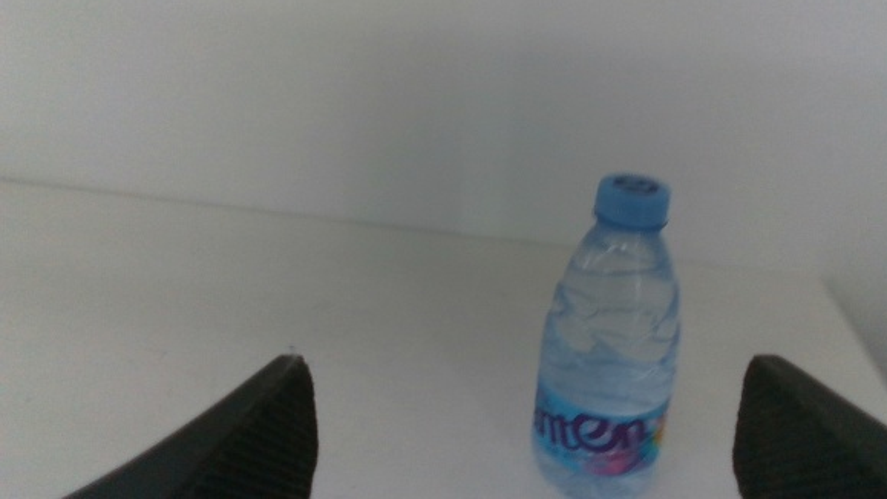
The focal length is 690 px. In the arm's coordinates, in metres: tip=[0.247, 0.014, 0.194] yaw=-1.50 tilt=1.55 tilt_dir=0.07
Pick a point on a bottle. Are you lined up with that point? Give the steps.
Bottle: pixel (613, 348)
Where the gripper would land, going straight down: below the picture
Gap right in the picture ≈ 0.054 m
Gap up in the picture ≈ 0.171 m
Picture right, in the arm's axes = (cos(yaw), sin(yaw)) = (cos(-1.50), sin(-1.50)) = (0.071, -0.997)
Picture up, in the arm's axes = (-sin(yaw), cos(yaw)) = (0.997, 0.071)
Move = gap right × picture right + gap up × picture up = 0.054 × (0.071, -0.997) + 0.171 × (0.997, 0.071) = (0.174, -0.042) m
New position = tip + move = (0.247, 0.014) + (0.174, -0.042) = (0.421, -0.028) m
Length of the move = √(0.174² + (-0.042)²) = 0.179 m
Lined up (within 0.02 m)? 0.179 ≥ 0.02, so no
